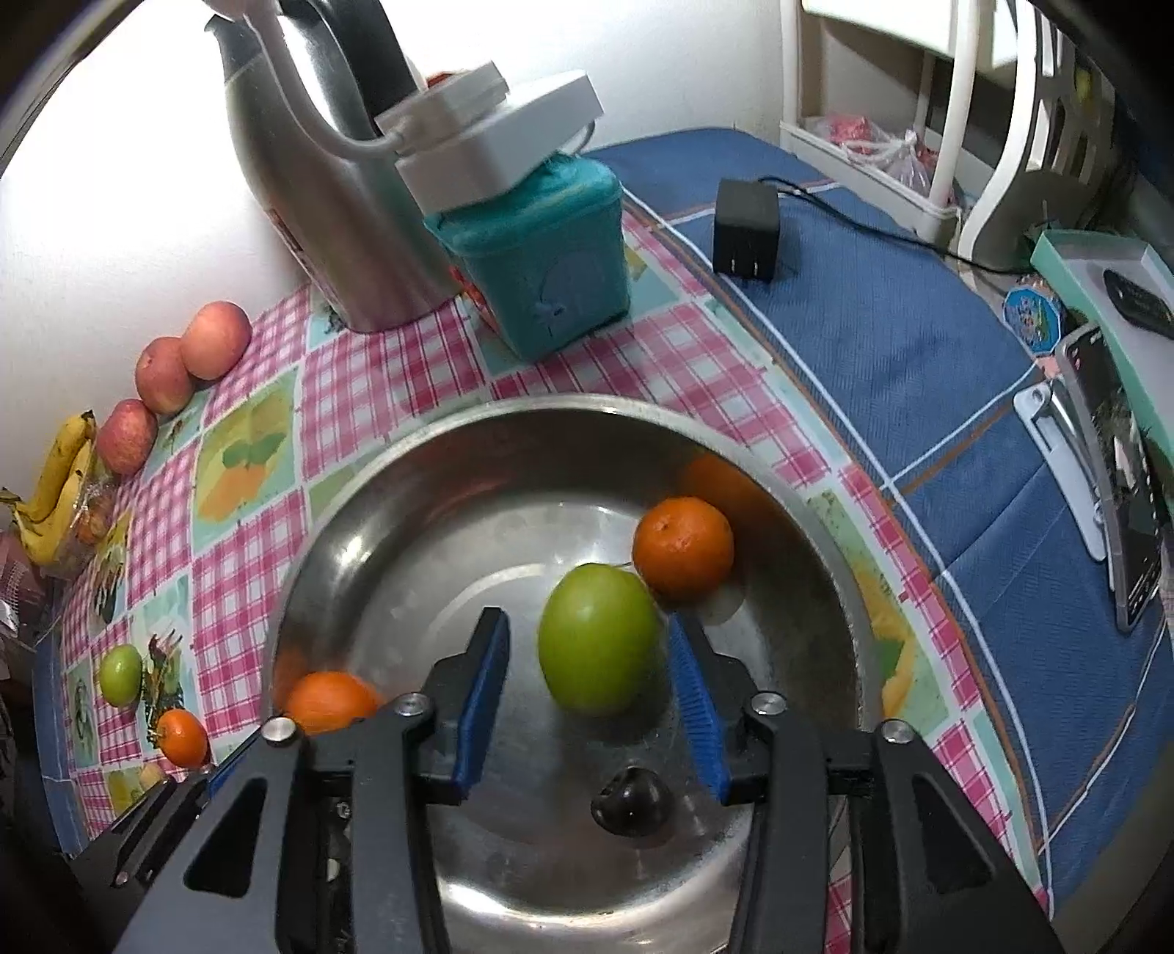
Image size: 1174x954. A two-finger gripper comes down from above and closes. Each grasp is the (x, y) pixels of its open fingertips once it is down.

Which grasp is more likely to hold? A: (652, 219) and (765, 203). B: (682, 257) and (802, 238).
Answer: B

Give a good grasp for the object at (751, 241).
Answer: [[699, 232], [792, 247]]

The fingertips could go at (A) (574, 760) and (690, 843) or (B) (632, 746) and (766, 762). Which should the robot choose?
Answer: A

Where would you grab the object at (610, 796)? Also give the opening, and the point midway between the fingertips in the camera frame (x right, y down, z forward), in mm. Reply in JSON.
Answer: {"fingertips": [[566, 784], [700, 812]], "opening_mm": 50, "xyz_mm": [17, 105, 135]}

